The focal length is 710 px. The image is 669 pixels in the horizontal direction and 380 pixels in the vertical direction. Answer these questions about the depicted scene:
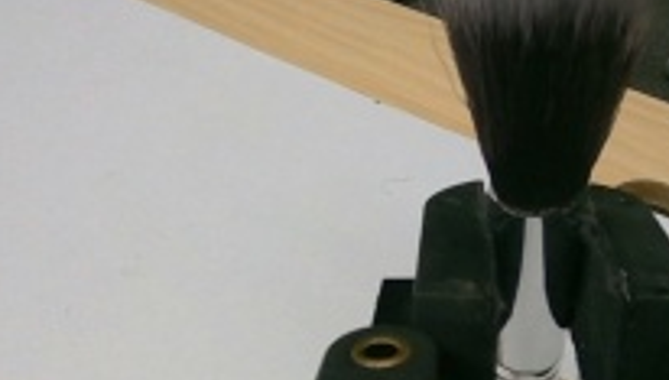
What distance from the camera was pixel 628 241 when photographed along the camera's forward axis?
0.080 m

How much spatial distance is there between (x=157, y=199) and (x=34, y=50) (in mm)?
158

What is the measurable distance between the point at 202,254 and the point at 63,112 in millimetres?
136

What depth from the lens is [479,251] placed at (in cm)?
8.2

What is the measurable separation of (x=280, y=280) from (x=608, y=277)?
0.777ft

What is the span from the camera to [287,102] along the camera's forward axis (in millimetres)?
383

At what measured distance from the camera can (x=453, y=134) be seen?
0.347 m

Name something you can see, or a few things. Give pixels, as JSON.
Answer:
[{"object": "makeup brush", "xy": [534, 118]}]

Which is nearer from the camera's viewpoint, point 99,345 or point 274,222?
point 99,345

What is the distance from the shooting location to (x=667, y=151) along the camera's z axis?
1.130 ft

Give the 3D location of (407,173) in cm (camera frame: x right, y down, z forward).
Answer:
(3.5, -0.8, 33.4)

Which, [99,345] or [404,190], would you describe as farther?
[404,190]

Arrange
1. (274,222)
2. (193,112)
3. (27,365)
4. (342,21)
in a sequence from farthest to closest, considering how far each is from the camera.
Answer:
(342,21) → (193,112) → (274,222) → (27,365)

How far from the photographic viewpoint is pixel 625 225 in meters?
0.084

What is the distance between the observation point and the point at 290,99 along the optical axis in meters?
0.385

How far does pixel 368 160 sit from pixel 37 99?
189 mm

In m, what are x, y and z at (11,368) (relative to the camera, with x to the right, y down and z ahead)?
(-0.121, 0.069, 0.297)

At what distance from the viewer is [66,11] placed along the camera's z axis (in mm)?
472
